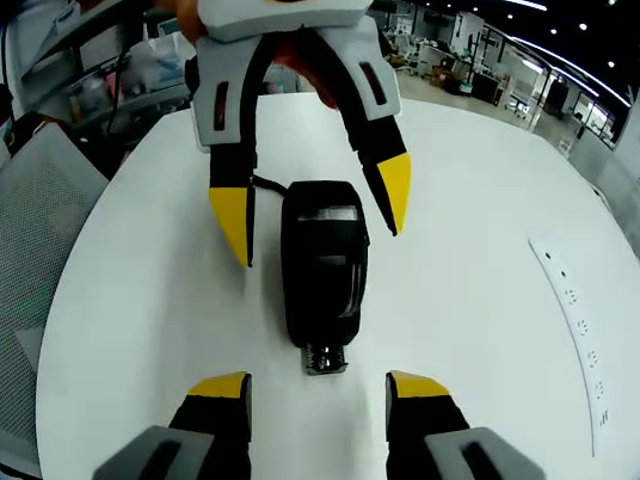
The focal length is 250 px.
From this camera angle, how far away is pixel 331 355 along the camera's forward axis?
0.470 feet

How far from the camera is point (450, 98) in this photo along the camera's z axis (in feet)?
10.457

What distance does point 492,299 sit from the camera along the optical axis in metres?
0.189

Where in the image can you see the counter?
(471,318)

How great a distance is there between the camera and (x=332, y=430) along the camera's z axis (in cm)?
12.5

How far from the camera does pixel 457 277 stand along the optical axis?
203 mm

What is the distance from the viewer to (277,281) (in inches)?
7.68

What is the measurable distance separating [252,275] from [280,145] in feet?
0.690

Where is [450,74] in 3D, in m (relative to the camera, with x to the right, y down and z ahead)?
(2.342, -3.053, 3.412)

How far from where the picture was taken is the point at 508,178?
334mm

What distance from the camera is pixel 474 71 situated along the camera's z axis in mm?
3321

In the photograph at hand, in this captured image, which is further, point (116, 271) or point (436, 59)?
point (436, 59)

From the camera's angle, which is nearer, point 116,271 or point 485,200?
point 116,271

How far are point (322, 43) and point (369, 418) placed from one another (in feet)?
0.726

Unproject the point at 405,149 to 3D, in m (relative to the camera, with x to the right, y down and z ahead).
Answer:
(0.046, -0.050, 0.126)

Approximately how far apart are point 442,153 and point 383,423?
37.4cm

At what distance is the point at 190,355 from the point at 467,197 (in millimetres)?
341

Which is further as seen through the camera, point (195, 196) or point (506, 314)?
point (195, 196)
